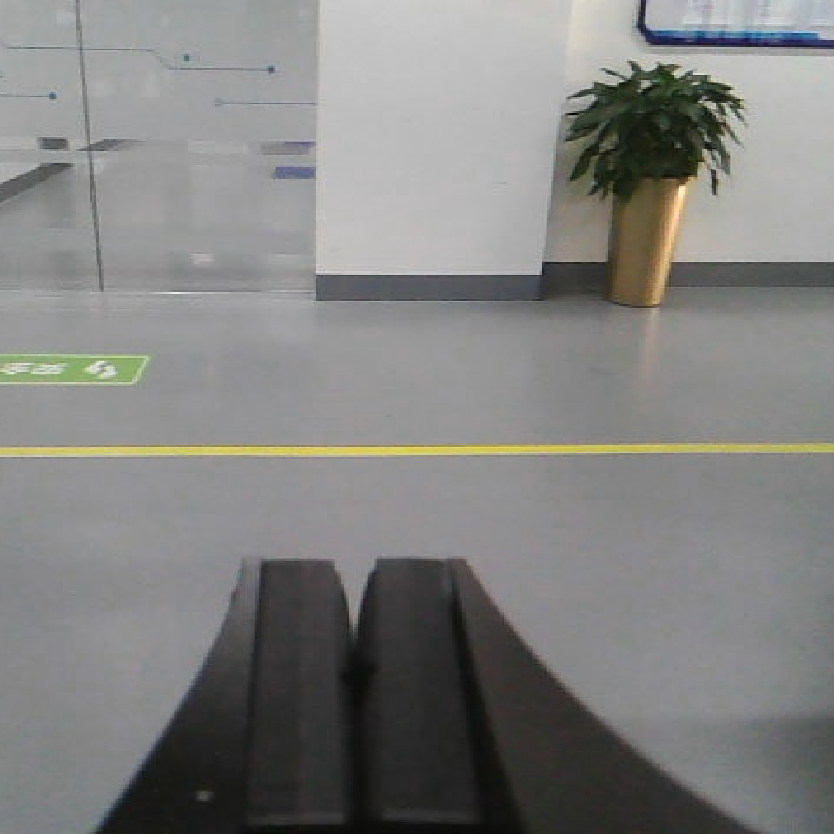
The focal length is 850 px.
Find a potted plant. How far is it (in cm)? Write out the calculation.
Location: (654, 125)
Edges: (609, 267), (670, 64)
Size in pixels = sqrt((670 - 609)**2 + (267 - 64)**2) = 212 px
True size ~ 80.3 cm
Distance from the camera = focal length * true size / size in pixels = 850 * 80.3 / 212 = 322.0 cm
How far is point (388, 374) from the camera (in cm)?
277.4
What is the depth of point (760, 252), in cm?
382.9
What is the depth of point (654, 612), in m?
1.631
